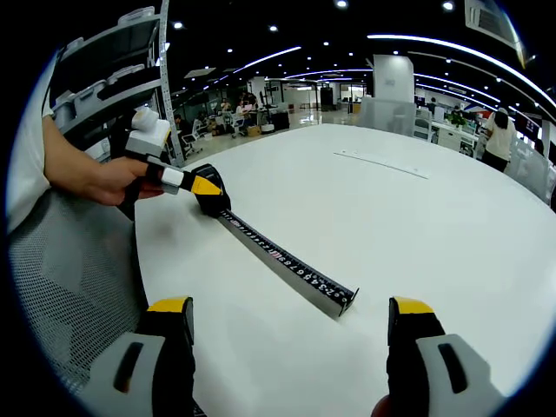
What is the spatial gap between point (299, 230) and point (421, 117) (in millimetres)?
2819

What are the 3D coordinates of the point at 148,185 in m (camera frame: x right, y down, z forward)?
(-0.220, -0.046, 0.237)

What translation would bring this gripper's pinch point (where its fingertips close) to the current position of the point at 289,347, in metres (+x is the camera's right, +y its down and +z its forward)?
(0.000, 0.058, 0.008)

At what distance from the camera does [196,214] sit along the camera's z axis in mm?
329

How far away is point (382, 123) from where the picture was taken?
1090 millimetres

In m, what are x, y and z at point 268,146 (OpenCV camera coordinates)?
(-0.064, -0.264, 0.687)

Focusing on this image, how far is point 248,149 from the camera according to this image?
0.678m

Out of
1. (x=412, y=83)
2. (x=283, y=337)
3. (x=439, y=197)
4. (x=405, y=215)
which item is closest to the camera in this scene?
(x=283, y=337)

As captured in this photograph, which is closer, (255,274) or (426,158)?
(255,274)

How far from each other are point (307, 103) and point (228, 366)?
6.516 metres

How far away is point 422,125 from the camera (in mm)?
1820

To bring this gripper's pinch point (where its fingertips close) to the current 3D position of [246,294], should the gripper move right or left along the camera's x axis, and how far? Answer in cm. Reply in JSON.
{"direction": "left", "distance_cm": 4.7}

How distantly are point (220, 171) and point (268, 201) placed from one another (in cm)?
25.6

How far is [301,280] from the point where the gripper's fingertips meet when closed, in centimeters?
6.3

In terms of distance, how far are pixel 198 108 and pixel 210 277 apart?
6574 millimetres

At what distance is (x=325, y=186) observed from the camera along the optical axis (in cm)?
36.8

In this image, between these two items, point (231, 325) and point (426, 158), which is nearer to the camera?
point (231, 325)

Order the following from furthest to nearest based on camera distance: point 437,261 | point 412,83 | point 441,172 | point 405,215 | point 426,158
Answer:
point 412,83 → point 426,158 → point 441,172 → point 405,215 → point 437,261

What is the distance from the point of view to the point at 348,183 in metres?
0.372

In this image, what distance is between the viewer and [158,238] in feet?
0.909

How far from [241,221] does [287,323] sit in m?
0.168

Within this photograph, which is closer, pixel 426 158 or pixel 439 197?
pixel 439 197

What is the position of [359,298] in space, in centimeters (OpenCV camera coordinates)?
(7.7, 8.8, 16.6)

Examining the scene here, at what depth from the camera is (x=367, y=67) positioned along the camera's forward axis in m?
4.229

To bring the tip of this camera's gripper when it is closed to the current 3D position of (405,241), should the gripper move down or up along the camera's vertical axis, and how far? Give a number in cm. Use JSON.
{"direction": "up", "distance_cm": 2.3}

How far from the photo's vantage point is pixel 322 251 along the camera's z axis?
0.745ft

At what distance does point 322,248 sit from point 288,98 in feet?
20.720
